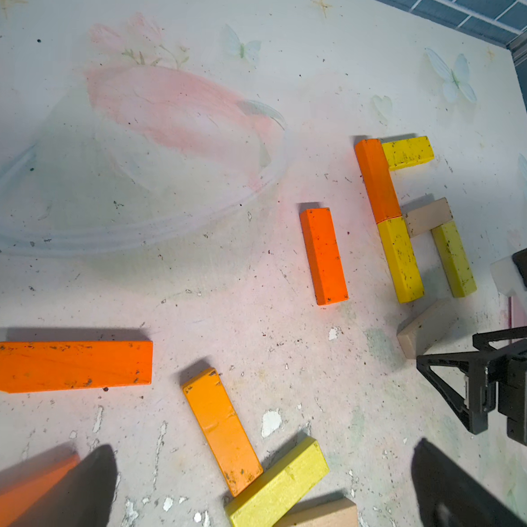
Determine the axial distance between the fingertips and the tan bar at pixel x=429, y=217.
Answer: 29.4cm
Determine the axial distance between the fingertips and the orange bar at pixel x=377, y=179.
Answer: 28.3cm
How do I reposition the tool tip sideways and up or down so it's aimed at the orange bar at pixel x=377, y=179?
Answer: right: 12.7cm and up: 2.5cm
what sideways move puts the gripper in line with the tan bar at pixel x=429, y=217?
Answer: right: 20.2cm
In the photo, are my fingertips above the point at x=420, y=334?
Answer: no
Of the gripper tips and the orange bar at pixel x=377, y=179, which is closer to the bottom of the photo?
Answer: the gripper tips
